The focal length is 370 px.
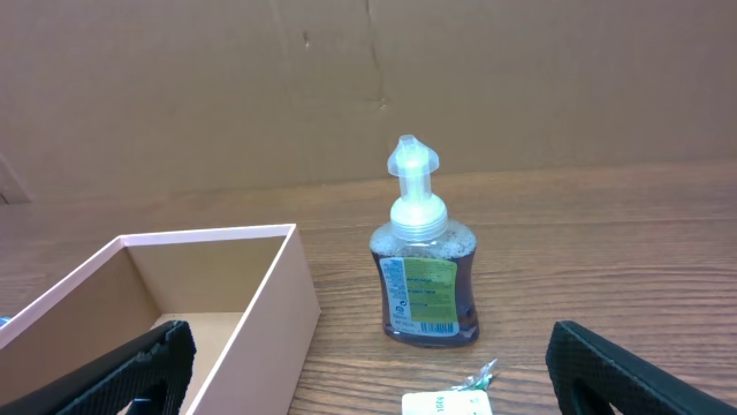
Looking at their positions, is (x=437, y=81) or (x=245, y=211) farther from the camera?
(x=245, y=211)

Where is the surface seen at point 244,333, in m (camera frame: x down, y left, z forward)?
(0.078, 0.073, 0.227)

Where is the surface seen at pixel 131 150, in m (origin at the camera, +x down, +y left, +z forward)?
(-0.106, 0.446, 0.709)

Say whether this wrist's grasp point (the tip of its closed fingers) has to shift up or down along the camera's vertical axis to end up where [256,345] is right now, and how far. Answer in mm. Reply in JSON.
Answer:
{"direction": "down", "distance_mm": 55}

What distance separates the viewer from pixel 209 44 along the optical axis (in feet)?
1.924

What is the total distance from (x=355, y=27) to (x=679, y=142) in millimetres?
493

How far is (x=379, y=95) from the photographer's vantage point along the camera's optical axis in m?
0.578

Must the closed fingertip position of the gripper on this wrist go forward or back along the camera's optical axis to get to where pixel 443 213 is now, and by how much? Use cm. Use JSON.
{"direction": "forward", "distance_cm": 17.9}

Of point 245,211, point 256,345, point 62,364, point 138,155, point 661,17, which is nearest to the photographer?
point 256,345

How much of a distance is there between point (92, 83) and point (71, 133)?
0.128 m

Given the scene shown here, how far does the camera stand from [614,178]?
52.3 cm

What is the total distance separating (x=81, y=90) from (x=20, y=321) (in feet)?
1.832

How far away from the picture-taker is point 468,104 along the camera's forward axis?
0.559 m

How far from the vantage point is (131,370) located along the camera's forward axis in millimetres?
72

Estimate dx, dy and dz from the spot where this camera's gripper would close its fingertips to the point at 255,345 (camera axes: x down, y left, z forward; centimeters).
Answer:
(5.4, 7.0, 14.3)

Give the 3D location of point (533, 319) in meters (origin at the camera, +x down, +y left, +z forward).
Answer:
(0.100, -0.147, 0.325)

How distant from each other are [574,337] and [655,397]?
23 mm

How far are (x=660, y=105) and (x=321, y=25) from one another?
489 mm

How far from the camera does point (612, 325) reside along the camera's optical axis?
1.005 feet

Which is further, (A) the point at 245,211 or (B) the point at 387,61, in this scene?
(A) the point at 245,211

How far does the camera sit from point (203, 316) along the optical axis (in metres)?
0.395

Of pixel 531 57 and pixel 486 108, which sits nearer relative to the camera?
pixel 531 57

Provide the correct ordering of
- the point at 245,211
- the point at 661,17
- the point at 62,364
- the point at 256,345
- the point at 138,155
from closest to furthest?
1. the point at 256,345
2. the point at 62,364
3. the point at 661,17
4. the point at 245,211
5. the point at 138,155

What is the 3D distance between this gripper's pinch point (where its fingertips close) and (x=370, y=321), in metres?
0.269

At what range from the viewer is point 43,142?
738mm

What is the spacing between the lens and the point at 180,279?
1.245 ft

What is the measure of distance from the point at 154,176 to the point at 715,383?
82.7 cm
